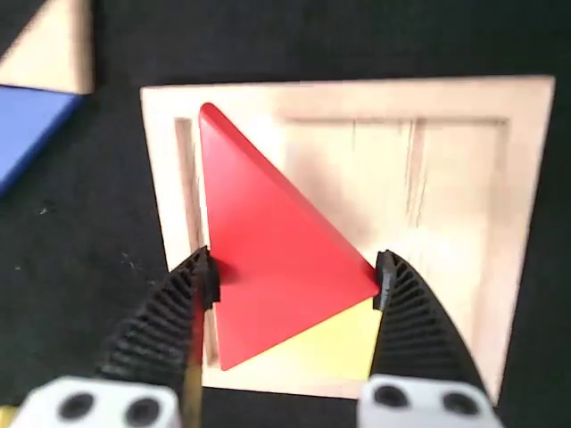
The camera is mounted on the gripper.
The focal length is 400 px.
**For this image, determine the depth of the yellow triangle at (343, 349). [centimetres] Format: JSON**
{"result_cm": 16.7}

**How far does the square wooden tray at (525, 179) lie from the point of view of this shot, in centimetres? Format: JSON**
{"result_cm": 13.1}

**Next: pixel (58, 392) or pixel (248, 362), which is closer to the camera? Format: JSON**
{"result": "pixel (58, 392)"}

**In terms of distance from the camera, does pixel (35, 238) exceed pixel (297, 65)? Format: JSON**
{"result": true}

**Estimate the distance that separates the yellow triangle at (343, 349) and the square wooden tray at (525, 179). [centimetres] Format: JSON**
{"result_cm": 9.3}

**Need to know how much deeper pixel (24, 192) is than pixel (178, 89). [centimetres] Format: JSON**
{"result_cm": 3.0}

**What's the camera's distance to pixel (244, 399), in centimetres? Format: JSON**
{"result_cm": 19.0}

